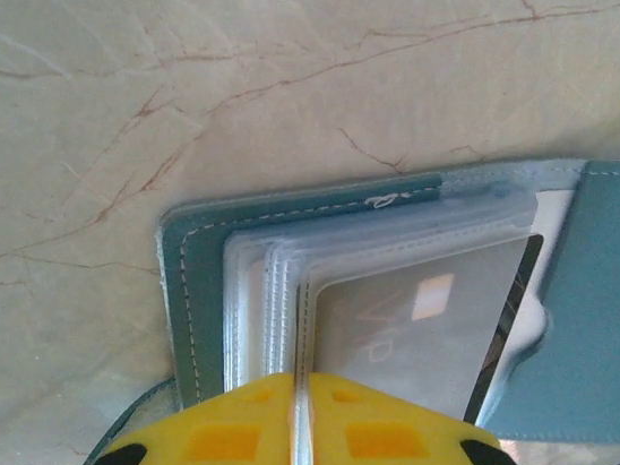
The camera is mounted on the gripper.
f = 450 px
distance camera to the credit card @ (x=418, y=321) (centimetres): 9.6
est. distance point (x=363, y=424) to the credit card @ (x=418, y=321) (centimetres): 3.2
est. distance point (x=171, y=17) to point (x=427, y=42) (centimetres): 4.5
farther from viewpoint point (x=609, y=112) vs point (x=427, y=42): point (x=609, y=112)
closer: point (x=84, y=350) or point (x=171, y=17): point (x=171, y=17)
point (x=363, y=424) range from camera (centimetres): 7.0
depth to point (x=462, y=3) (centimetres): 7.9
